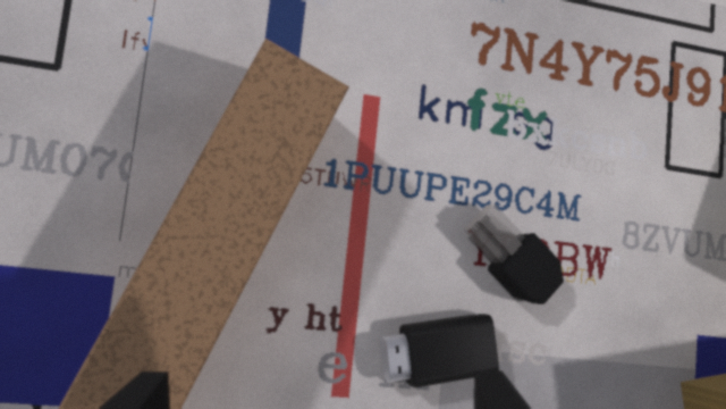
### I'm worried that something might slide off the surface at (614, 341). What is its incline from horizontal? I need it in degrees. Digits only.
0

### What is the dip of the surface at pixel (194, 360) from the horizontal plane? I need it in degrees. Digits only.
1

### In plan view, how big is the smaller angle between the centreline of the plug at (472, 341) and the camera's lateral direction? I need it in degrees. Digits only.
7

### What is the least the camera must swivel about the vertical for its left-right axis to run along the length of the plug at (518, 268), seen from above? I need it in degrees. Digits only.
45

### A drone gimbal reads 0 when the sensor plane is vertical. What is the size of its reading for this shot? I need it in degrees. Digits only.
75

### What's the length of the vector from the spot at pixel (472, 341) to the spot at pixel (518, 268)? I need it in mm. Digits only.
27

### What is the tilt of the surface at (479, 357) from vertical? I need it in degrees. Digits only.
89

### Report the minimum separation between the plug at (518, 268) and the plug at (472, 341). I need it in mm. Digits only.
11

